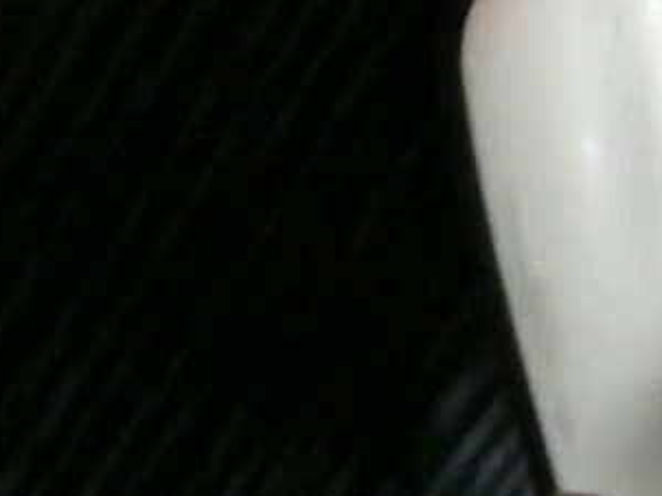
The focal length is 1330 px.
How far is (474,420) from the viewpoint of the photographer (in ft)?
0.50

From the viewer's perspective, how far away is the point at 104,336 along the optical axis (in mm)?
148

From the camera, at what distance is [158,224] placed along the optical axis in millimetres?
145

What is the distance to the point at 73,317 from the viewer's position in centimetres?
14.7

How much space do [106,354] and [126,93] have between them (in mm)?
29

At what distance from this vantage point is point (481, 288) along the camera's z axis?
0.15 metres

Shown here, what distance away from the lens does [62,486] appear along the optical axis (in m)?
0.15

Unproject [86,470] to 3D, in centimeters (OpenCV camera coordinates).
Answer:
(-2.8, 2.6, 15.1)

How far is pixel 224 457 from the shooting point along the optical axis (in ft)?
0.50

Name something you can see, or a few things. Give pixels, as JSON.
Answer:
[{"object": "handle", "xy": [636, 299]}]

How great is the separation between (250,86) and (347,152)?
13mm

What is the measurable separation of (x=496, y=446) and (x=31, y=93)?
0.216 ft

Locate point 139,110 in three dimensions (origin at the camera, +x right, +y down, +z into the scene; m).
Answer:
(-0.021, -0.015, 0.142)

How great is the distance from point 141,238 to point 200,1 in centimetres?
2.6

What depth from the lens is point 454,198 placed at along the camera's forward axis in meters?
0.15
